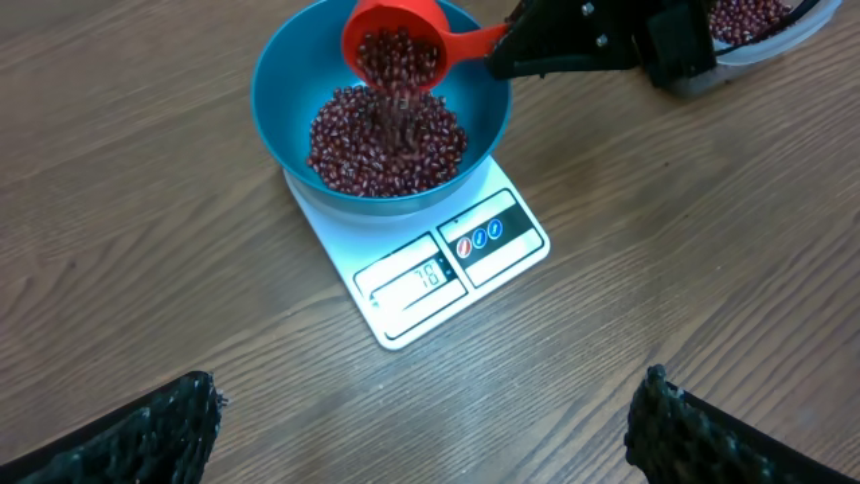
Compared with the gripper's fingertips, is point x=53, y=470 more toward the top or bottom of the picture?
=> Bottom.
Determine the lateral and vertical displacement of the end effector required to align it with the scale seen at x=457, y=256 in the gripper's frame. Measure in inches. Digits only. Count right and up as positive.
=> (0.8, -3.3)
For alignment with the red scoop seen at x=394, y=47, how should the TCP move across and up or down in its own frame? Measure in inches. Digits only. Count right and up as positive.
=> (-0.9, 2.5)
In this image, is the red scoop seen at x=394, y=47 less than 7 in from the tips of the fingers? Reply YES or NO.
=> NO.
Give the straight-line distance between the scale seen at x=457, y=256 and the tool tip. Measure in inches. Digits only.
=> 9.4
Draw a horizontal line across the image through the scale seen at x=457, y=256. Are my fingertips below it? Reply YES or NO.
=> YES.
